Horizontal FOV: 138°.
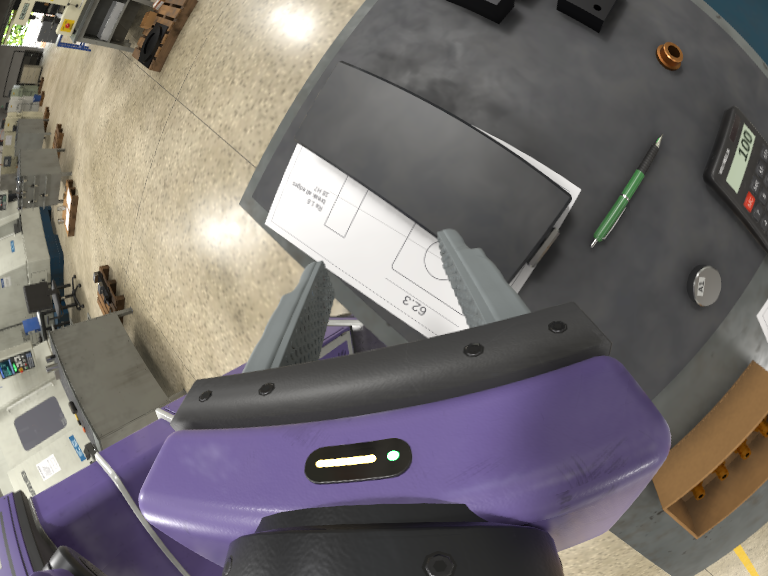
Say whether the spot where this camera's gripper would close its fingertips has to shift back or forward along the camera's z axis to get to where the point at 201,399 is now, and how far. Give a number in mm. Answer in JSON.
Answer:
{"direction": "back", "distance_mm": 112}

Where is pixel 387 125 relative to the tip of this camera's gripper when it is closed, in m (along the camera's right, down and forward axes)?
(0.003, -0.133, 0.078)

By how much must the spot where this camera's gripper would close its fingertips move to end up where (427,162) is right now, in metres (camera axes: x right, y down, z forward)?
(0.037, -0.094, 0.073)

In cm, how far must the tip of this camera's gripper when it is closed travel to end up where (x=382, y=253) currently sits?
15.0

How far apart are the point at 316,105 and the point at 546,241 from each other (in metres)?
0.255

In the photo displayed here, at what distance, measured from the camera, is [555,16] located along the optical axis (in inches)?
8.18

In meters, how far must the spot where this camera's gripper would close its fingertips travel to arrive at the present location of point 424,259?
0.140

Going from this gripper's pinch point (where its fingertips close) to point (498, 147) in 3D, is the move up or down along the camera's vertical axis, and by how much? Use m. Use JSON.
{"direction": "up", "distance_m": 0.101}

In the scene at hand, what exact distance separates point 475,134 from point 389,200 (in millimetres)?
96

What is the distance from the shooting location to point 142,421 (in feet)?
6.050

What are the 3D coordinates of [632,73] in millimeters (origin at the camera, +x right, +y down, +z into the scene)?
(243, -210, 194)

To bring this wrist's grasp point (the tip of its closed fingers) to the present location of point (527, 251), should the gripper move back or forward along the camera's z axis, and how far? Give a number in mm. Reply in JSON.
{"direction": "forward", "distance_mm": 57}

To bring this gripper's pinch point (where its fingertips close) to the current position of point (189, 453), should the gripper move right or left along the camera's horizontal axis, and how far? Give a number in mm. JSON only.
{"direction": "left", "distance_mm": 44}

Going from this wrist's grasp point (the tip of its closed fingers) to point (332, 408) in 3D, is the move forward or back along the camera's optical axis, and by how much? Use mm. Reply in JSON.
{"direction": "back", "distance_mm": 123}

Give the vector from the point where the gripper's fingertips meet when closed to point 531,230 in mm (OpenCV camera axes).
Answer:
(119, -33, 52)

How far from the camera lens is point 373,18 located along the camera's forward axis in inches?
10.93

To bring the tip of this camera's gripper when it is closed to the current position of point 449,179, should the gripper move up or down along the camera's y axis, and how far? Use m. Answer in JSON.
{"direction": "up", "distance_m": 0.077}

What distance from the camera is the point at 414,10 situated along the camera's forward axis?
0.259m

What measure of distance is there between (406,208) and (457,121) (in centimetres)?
8.9

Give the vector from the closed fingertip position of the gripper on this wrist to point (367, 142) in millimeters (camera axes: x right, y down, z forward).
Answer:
(-15, -120, 88)
